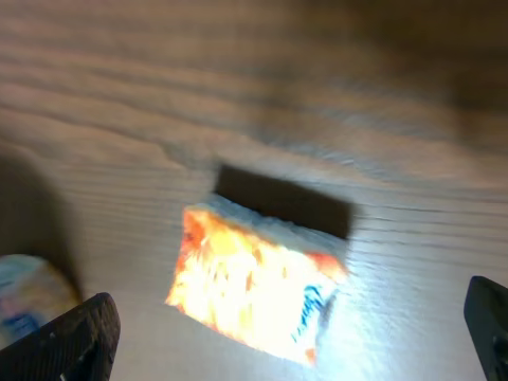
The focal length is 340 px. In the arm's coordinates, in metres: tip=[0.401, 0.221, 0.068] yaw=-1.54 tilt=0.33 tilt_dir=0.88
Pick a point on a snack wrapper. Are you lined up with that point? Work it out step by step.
Snack wrapper: at (260, 274)
Going straight down, the gripper lands at: (313, 246)
Offset right in the image ≈ -0.020 m
Offset up in the image ≈ -0.009 m
Image right, in the arm's axes = (cos(yaw), sin(yaw)) = (cos(-1.54), sin(-1.54)) = (0.031, -1.000)
Image up, in the arm's axes = (-sin(yaw), cos(yaw)) = (1.000, 0.031)
Move = offset right * image right + offset up * image up = -0.020 * (0.031, -1.000) + (-0.009) * (1.000, 0.031) = (-0.010, 0.020) m
Target = tip + move = (0.401, 0.221) + (-0.010, 0.020) = (0.391, 0.241) m
Distance to move = sqrt((-0.010)^2 + 0.020^2) = 0.022 m
Lined up (within 0.02 m)? 0.022 >= 0.02, so no
